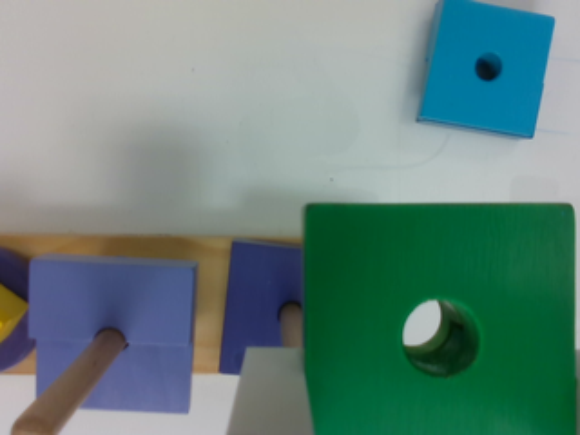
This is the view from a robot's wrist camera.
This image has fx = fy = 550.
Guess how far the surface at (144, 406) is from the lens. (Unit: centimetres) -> The camera is 28.3 centimetres from the surface at (144, 406).
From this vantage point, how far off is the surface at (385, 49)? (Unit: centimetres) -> Its depth is about 35.0 centimetres.
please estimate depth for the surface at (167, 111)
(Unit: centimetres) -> Maybe 34.8 centimetres.
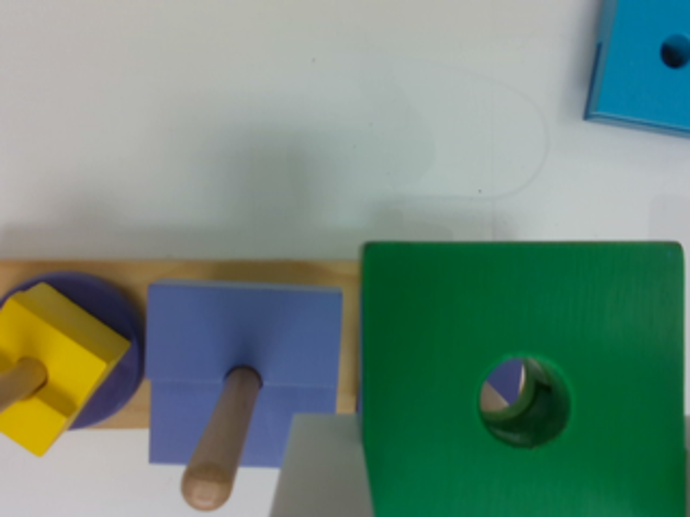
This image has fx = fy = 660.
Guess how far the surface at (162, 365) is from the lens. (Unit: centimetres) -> The camera is 26.2 centimetres from the surface at (162, 365).
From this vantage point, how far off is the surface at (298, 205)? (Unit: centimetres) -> Its depth is about 34.7 centimetres.
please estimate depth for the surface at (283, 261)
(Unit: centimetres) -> Maybe 33.9 centimetres.
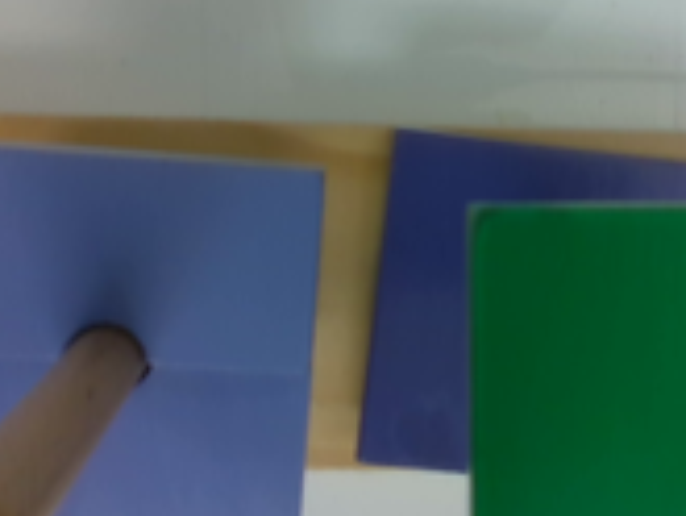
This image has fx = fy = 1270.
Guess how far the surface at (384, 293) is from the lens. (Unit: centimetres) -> The camera is 29.4 centimetres from the surface at (384, 293).
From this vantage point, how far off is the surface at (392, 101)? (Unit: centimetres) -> Its depth is about 32.1 centimetres.
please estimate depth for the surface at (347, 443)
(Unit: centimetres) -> Maybe 31.0 centimetres.
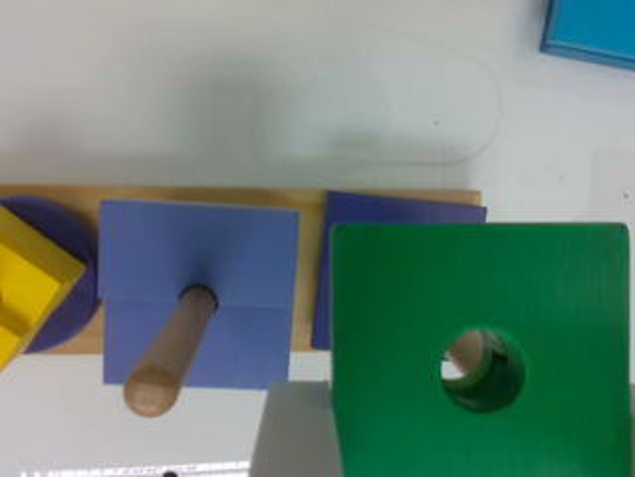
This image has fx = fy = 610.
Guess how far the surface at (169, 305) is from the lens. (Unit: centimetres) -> The camera is 24.2 centimetres from the surface at (169, 305).
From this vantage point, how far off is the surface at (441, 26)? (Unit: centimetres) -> Its depth is about 32.1 centimetres.
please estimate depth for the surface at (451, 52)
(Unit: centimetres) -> Maybe 32.2 centimetres.
